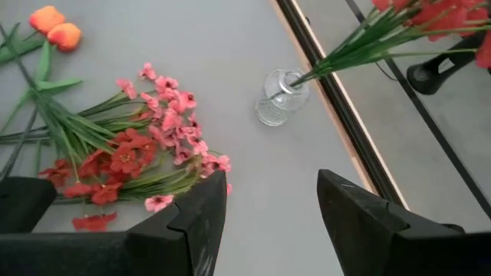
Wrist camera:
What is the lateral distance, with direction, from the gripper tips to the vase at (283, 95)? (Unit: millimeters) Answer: Right by 40 mm.
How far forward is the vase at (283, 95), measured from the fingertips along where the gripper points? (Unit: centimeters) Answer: ~26.0 cm.
